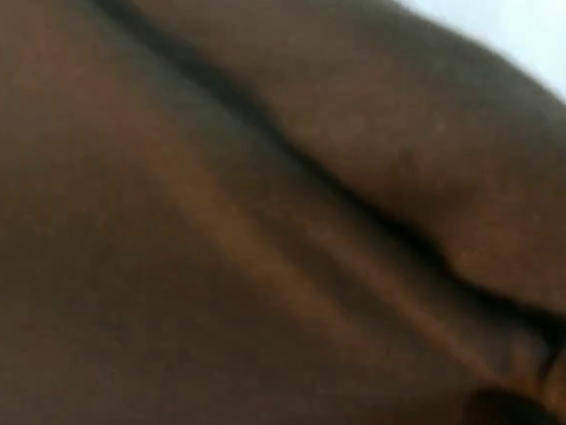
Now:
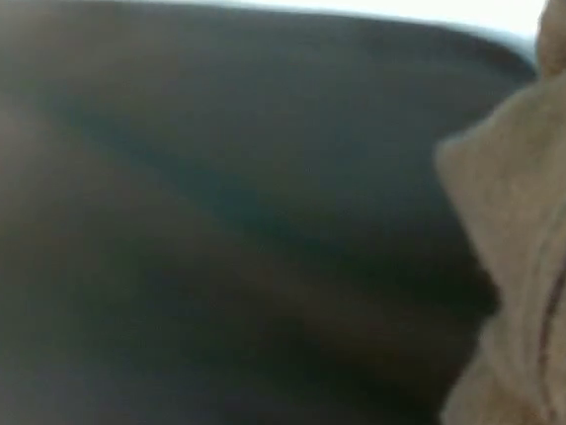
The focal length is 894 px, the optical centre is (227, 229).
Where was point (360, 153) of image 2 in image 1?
out of view
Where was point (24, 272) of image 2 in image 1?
out of view
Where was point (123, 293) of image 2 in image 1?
out of view
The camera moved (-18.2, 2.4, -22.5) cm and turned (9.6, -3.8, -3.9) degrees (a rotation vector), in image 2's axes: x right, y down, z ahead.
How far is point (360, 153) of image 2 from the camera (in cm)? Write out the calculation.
Same point in image 1: out of view, so can't triangulate
Estimated depth: about 35.8 cm
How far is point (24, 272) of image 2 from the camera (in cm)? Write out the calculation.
Same point in image 1: out of view, so can't triangulate
Estimated depth: about 36.6 cm
